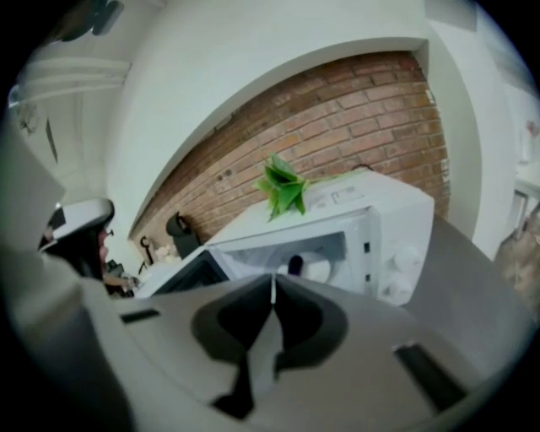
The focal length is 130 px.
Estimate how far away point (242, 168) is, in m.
0.589
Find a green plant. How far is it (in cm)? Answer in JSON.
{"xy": [283, 187], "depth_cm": 24.7}
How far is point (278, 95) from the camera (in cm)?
40.7
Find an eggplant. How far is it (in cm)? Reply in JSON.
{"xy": [292, 265], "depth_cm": 32.5}
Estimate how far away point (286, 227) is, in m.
0.199
